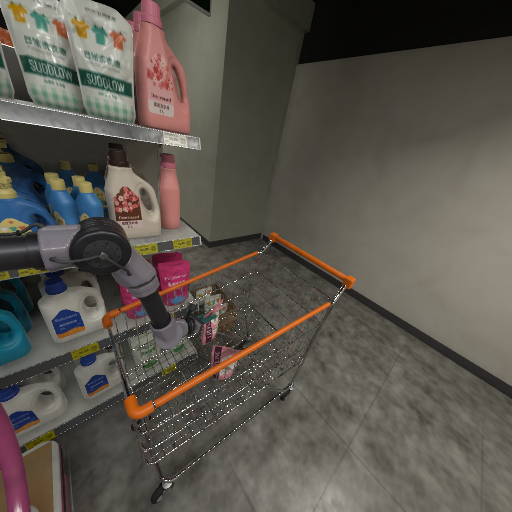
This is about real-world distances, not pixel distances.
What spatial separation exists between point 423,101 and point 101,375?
3094 millimetres

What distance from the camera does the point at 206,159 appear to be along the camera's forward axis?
8.514ft

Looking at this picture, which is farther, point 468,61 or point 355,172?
point 355,172

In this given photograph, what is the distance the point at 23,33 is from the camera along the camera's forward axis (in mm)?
564

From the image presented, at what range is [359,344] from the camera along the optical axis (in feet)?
6.307

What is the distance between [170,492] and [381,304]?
2.409 meters

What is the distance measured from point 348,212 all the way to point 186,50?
9.165 feet

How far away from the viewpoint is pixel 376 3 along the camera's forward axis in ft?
6.141

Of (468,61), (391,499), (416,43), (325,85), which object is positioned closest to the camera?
(391,499)

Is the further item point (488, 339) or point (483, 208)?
point (488, 339)

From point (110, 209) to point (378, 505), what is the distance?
6.212ft

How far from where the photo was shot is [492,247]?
162.9 cm

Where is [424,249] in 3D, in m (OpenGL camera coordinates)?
(1.646, 0.063, -1.954)

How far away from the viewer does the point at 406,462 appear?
1197 mm

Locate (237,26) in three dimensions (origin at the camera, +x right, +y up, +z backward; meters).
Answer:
(-0.179, 2.223, -1.938)

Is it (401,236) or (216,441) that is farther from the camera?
(401,236)

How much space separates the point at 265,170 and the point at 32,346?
2.951m

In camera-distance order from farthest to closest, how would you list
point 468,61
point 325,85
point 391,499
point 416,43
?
point 325,85
point 416,43
point 468,61
point 391,499

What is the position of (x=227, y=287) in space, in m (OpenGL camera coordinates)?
(-0.327, -0.361, -2.295)

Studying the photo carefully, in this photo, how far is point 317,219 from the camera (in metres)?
2.748

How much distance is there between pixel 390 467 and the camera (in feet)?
3.815

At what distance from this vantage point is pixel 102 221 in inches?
18.04

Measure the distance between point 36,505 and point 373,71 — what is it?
3584 millimetres
